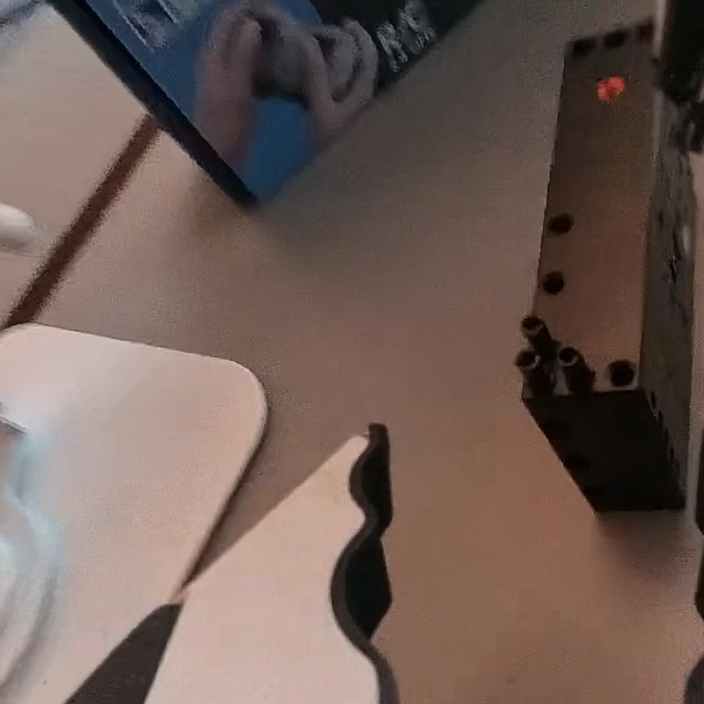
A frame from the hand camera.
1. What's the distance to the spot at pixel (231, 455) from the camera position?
The spot at pixel (231, 455) is at a depth of 10.0 inches.
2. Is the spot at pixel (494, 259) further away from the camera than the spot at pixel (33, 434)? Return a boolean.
false
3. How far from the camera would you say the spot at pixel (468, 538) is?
Looking through the camera, the spot at pixel (468, 538) is about 7.6 inches away.
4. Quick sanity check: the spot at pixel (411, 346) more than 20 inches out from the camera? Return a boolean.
false
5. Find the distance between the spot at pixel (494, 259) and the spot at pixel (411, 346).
The segment joining the spot at pixel (494, 259) and the spot at pixel (411, 346) has a length of 1.6 inches.
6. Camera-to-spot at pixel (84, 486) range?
The spot at pixel (84, 486) lies at roughly 11.1 inches from the camera.
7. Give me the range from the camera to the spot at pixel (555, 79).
The camera sees the spot at pixel (555, 79) at a depth of 11.1 inches.
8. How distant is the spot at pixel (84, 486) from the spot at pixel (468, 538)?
Measured point to point, the spot at pixel (468, 538) and the spot at pixel (84, 486) are 5.8 inches apart.
